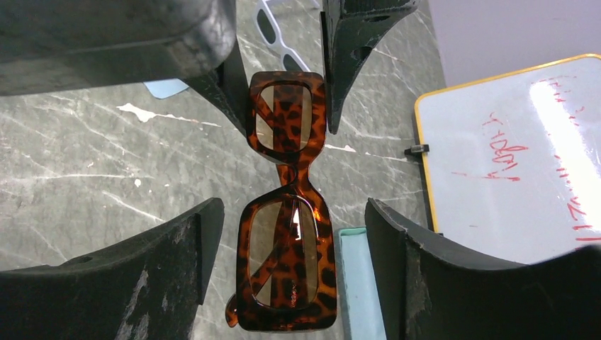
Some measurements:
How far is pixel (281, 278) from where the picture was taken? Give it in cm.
14.8 centimetres
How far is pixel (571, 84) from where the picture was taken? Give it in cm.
46.4 centimetres
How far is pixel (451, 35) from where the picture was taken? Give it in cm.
69.5 centimetres
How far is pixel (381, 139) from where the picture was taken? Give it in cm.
52.7 centimetres
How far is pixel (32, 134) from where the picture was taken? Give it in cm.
29.4 centimetres
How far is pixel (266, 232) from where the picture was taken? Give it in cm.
15.2 centimetres
